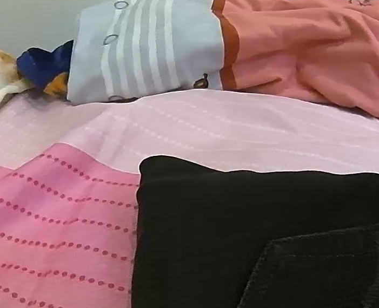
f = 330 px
pixel [376, 50] depth value (centimeters) ... 28.9
pixel [167, 228] z-depth (centimeters) ... 14.3
pixel [264, 183] vs pixel [326, 1] farther ... pixel [326, 1]
larger camera distance pixel [262, 258] or pixel [341, 57] ... pixel [341, 57]
distance camera to pixel [368, 250] (centimeters) ... 13.0
